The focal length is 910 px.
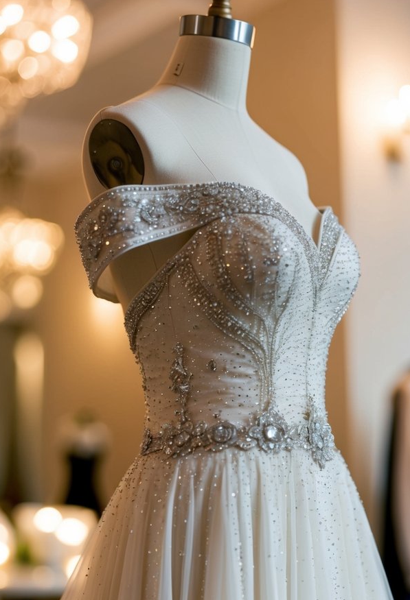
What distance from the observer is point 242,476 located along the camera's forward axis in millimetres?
1413

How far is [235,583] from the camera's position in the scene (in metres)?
1.33

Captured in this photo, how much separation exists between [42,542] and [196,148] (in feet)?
10.8

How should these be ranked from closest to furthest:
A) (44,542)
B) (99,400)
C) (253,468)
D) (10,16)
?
(253,468)
(10,16)
(44,542)
(99,400)

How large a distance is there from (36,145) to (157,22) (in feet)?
6.68

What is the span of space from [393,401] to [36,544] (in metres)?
1.95

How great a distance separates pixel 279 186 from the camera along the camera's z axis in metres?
1.65

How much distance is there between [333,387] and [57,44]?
5.75 ft

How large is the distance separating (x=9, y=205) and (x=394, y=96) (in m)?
2.27

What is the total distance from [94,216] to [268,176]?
0.35 meters

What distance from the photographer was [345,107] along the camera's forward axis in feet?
12.5

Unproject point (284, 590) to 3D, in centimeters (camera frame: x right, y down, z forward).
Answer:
(12, 44, 137)

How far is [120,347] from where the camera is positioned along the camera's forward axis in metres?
5.53

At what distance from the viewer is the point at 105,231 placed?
1.44 metres

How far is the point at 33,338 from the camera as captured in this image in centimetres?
894

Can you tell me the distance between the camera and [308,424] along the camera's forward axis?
1512 millimetres

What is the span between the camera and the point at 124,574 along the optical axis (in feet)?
4.53

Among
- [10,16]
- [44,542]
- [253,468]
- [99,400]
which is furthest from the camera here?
[99,400]

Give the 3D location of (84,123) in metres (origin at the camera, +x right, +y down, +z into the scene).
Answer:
(-0.86, -1.26, 6.54)

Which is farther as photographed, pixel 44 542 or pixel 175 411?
pixel 44 542

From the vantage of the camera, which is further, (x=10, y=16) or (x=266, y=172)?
(x=10, y=16)

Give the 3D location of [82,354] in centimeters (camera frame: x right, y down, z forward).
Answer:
(-86, 38, 636)
